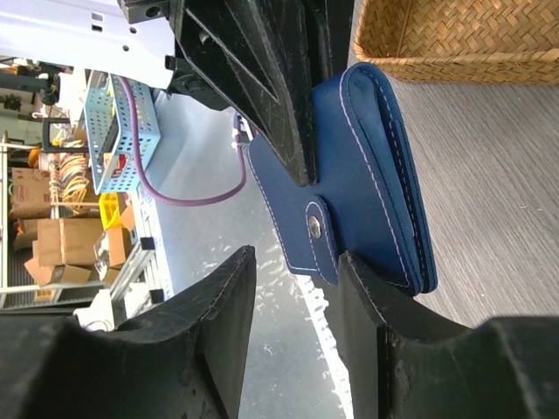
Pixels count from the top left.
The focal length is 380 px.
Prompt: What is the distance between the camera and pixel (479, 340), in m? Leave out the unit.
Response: 0.036

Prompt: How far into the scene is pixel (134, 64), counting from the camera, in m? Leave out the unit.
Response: 0.361

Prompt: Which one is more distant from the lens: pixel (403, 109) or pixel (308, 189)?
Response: pixel (403, 109)

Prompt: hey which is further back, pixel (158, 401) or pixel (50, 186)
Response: pixel (50, 186)

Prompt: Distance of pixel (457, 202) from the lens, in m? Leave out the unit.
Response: 0.297

